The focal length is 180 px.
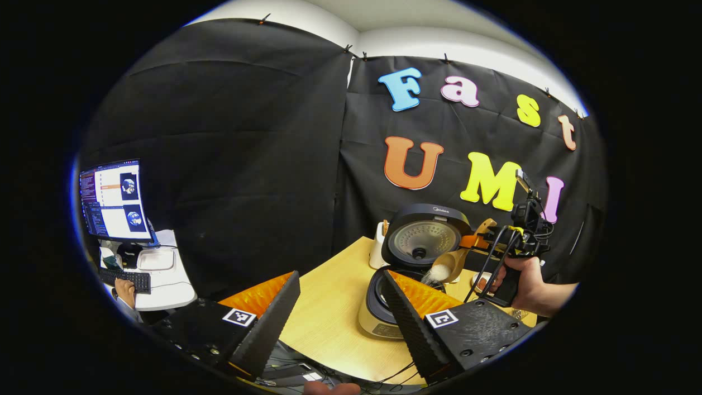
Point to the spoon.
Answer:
(451, 262)

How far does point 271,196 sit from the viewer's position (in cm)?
77.5

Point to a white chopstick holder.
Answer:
(378, 247)

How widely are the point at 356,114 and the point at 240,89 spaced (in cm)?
66.3

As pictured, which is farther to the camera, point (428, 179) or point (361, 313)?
point (428, 179)

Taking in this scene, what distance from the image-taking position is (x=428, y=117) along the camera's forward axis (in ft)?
2.663

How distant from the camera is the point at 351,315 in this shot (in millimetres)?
417

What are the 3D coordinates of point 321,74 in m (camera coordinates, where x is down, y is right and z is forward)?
(-0.753, -0.152, 0.736)

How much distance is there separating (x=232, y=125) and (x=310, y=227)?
734 millimetres

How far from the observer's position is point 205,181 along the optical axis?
52.7cm

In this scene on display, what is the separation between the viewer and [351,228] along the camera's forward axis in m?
1.096

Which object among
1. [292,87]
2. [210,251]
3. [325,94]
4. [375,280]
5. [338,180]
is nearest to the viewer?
[375,280]

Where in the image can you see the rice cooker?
(383, 302)

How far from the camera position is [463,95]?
673 millimetres

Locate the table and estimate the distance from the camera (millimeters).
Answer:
(326,308), 432 millimeters

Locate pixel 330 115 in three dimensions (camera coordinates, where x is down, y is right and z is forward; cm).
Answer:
(-50.8, -10.8, 88.1)

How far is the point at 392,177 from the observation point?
944 mm

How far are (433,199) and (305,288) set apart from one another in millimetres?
756

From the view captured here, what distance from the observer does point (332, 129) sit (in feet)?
3.014

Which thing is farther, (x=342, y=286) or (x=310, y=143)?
(x=310, y=143)

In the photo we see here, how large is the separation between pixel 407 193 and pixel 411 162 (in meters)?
0.188
